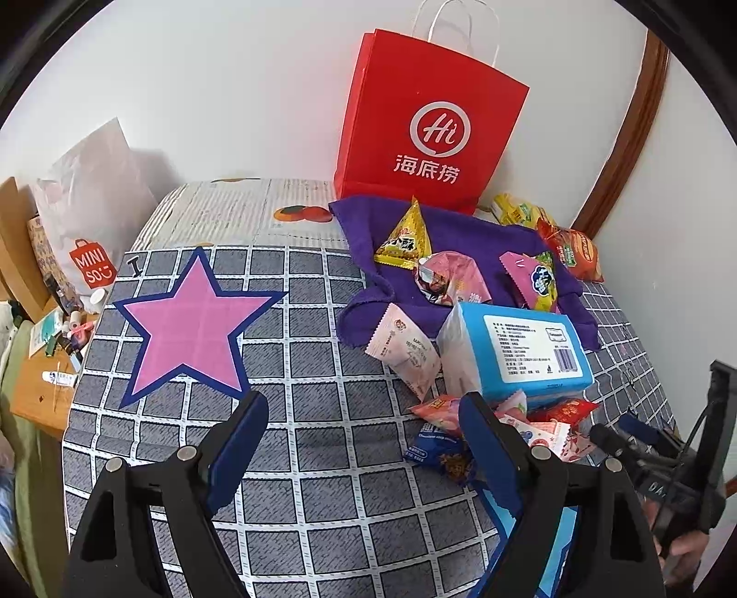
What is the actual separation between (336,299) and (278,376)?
0.099m

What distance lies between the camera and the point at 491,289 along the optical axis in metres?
0.344

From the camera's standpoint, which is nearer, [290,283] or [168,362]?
[168,362]

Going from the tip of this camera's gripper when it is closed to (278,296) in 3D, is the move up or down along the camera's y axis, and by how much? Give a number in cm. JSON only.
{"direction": "up", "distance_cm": 5.8}

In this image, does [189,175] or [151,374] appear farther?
[189,175]

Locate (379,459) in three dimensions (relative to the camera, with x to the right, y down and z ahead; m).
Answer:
(0.012, 0.104, 0.192)

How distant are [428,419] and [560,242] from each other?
428 millimetres

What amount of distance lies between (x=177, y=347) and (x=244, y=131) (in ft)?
1.171

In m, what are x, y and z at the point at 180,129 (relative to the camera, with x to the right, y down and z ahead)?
(-0.300, -0.312, 0.311)

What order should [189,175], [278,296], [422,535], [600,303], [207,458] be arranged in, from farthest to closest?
[600,303] → [189,175] → [278,296] → [422,535] → [207,458]

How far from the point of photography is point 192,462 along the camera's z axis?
6.3 centimetres

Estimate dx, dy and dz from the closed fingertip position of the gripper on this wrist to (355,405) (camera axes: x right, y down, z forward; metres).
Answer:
(-0.006, 0.033, 0.086)

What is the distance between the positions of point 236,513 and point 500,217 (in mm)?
600

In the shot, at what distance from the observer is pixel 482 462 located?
0.083 m

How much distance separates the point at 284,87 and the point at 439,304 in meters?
0.393

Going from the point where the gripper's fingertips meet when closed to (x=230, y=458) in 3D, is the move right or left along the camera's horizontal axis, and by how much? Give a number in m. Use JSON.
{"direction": "left", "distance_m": 0.040}

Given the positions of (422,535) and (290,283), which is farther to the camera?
(290,283)

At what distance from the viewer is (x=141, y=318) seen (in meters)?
0.216

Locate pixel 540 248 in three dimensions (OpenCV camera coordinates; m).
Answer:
(0.301, -0.121, 0.402)

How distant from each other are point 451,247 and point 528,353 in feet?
0.712

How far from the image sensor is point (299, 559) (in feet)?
0.435

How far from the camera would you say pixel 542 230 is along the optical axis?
0.432m

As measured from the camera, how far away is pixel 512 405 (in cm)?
18.6

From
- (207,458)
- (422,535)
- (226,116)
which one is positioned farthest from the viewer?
(226,116)

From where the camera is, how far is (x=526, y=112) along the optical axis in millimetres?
370

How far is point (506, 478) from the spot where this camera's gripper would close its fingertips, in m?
0.078

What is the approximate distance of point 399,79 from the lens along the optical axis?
0.787ft
